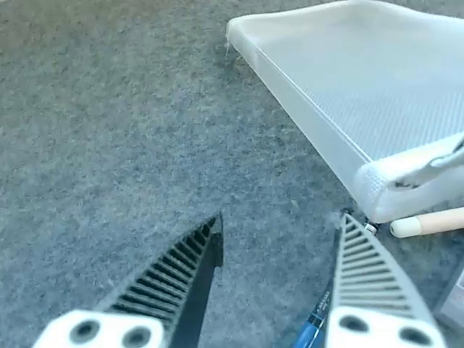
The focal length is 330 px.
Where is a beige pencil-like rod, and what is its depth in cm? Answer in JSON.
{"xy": [435, 221], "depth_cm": 19.9}
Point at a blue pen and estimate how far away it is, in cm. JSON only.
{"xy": [312, 330], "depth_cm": 18.8}
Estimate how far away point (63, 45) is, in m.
0.352
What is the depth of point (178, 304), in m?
0.087
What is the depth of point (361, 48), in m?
0.303
